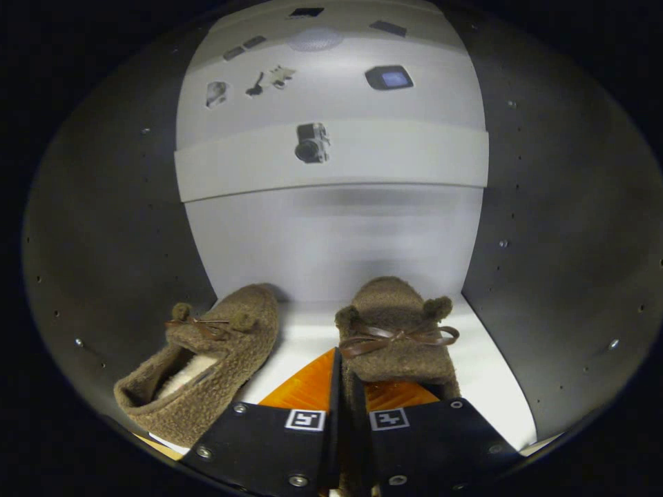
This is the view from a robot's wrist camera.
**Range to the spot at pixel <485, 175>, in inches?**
about 7.2 in

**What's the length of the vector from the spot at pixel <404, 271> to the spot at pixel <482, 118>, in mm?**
about 218 mm

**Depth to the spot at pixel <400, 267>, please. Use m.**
about 0.240 m

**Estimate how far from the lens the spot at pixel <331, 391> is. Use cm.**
about 8.5 cm

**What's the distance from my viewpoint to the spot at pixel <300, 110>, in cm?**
about 17.3 cm

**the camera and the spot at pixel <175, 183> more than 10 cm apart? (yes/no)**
yes

